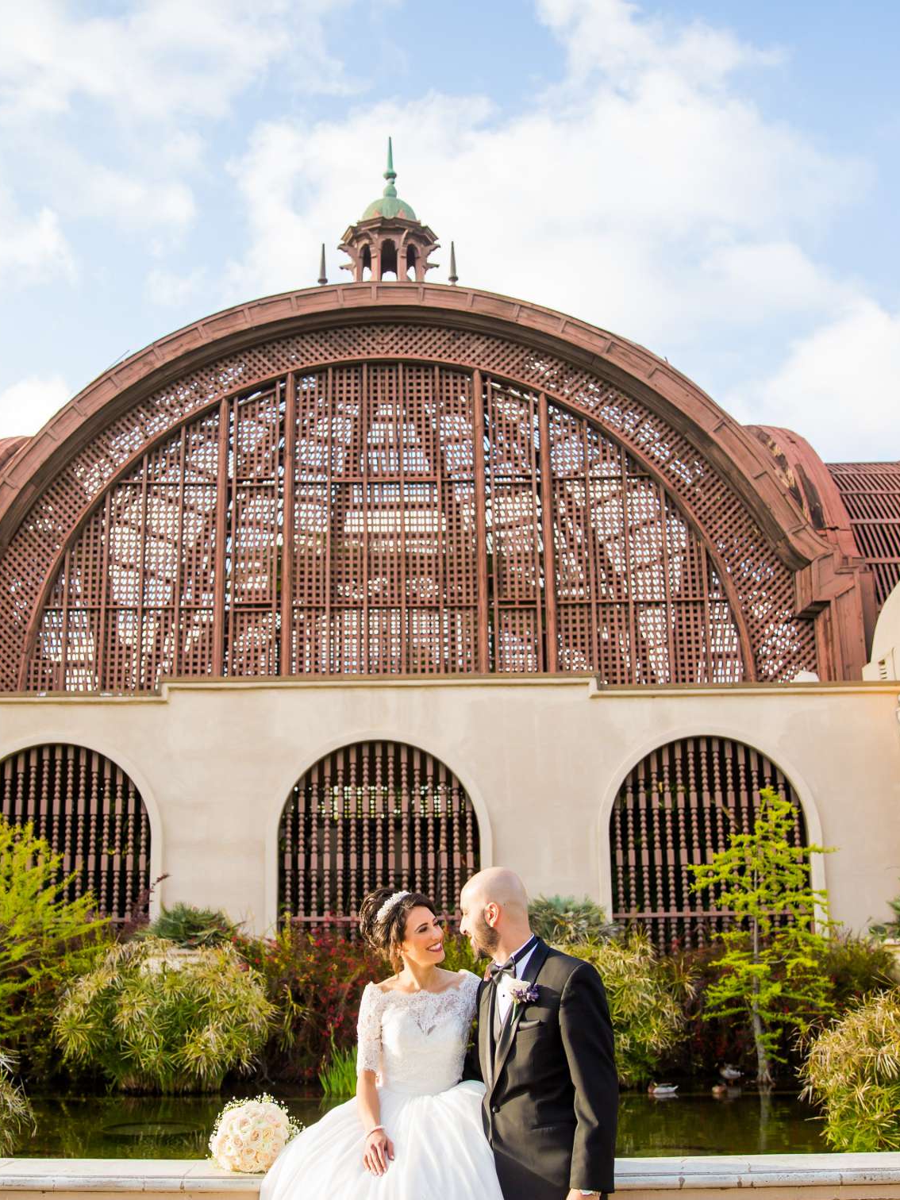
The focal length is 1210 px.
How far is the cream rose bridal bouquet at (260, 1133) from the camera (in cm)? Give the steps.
Edge pixels: (212, 1131), (298, 1131)
True span ≈ 25.1 cm
Span in pixels = 298 - 212 = 86 px
Distance from the camera = focal length × true span / span in pixels = 1210 × 25.1 / 86 = 353.2 cm
